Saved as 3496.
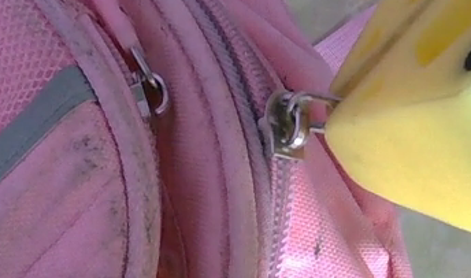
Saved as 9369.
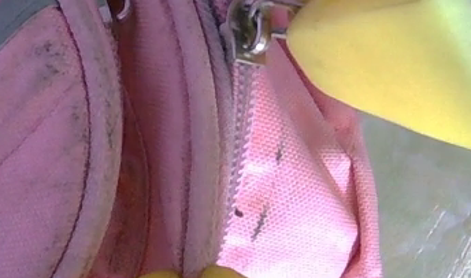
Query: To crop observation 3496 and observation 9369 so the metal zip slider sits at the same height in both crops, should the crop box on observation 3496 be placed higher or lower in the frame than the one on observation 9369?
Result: lower
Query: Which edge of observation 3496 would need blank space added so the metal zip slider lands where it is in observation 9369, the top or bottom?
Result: bottom
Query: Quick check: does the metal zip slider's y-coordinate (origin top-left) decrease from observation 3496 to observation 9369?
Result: yes
